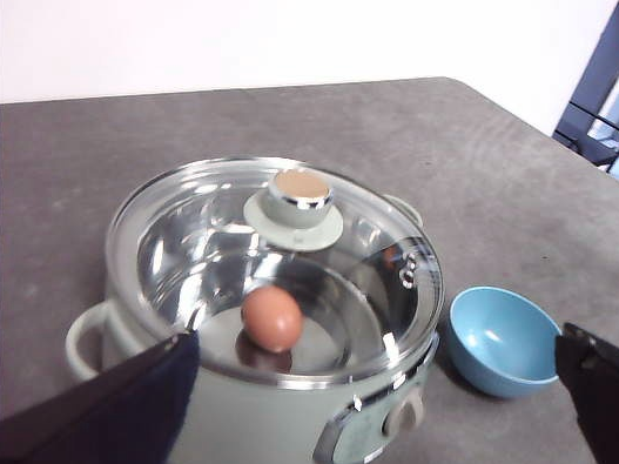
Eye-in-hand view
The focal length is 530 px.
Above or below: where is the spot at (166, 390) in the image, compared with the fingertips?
below
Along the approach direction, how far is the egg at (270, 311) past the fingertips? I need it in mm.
254 millimetres
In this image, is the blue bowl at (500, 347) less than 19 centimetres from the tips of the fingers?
no
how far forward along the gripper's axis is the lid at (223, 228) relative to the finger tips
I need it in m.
0.307 metres
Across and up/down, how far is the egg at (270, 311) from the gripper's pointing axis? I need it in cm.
left: 8.5 centimetres, down: 12.9 centimetres
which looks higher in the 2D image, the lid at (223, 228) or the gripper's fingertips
the lid at (223, 228)
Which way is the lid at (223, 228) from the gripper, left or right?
left
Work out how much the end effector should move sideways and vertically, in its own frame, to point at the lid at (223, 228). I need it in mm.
left: 131 millimetres, down: 79 millimetres
